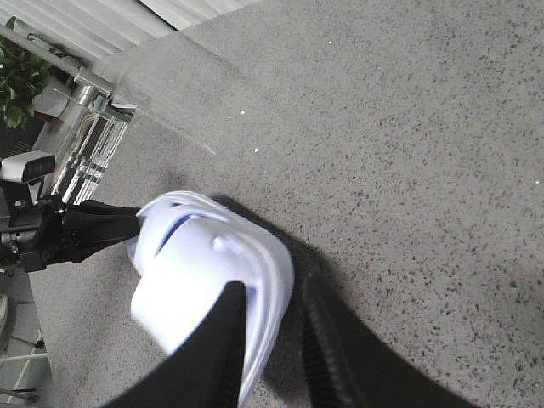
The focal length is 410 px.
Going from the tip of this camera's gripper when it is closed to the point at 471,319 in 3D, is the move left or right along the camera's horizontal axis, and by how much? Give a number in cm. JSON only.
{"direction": "right", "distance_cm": 10.4}

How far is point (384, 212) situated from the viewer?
29.5 cm

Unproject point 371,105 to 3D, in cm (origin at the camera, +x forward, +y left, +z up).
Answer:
(35.0, -8.0, 7.5)

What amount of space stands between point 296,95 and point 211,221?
18.5cm

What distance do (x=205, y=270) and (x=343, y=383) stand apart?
21.8cm

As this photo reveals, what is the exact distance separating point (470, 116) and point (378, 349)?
24.1 centimetres

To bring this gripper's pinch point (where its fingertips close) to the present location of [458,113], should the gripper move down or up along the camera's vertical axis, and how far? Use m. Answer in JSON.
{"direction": "up", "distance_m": 0.087}

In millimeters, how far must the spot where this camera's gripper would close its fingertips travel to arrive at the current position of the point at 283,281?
147

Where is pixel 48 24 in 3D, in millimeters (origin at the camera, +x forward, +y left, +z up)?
(1331, 721, 542)

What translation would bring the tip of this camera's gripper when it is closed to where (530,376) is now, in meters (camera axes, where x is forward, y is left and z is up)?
(0.078, -0.118, -0.052)

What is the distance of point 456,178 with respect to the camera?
0.265 metres

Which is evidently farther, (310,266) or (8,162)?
(8,162)

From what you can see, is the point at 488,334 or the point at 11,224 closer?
the point at 488,334

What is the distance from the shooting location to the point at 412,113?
313 mm

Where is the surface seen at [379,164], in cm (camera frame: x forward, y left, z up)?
(31.7, -7.9, 2.3)

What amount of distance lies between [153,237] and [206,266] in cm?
11.6

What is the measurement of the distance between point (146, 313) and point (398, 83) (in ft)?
0.866

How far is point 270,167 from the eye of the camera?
422 millimetres

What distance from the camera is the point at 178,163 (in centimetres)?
60.0

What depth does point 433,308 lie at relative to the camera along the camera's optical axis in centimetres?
24.1

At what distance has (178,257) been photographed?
30.1 cm

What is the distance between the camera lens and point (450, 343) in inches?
8.94

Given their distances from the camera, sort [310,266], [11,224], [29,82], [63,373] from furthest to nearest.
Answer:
[29,82], [63,373], [11,224], [310,266]

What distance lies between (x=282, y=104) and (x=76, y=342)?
0.456 metres

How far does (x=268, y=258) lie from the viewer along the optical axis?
271 millimetres

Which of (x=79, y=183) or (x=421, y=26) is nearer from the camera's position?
(x=421, y=26)

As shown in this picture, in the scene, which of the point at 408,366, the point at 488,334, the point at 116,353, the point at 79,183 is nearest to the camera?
the point at 408,366
